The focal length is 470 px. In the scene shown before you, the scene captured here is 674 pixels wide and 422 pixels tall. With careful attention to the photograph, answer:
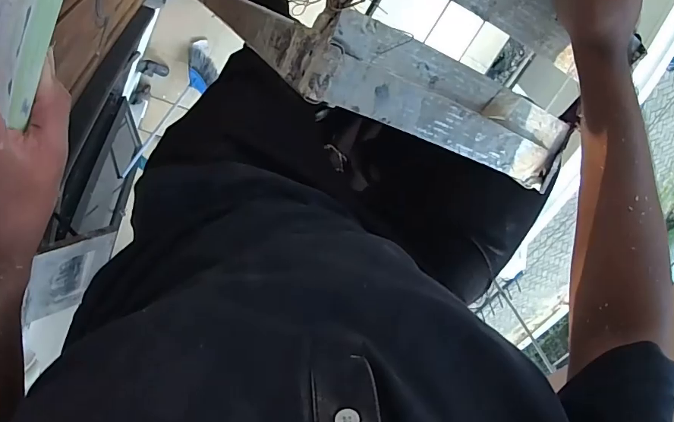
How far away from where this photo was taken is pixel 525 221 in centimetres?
55.4

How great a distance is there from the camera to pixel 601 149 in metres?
0.329

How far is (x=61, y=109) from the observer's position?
8.69 inches

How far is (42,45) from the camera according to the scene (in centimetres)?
19.1

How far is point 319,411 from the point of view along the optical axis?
0.202m

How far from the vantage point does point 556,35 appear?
1.165 ft

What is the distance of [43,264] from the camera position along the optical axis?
43.38 inches

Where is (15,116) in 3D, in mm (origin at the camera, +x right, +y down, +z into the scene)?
(-171, -48, 202)

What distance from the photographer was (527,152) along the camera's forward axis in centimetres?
44.0

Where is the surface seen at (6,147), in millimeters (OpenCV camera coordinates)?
(-153, -27, 175)

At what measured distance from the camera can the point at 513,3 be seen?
32.9cm
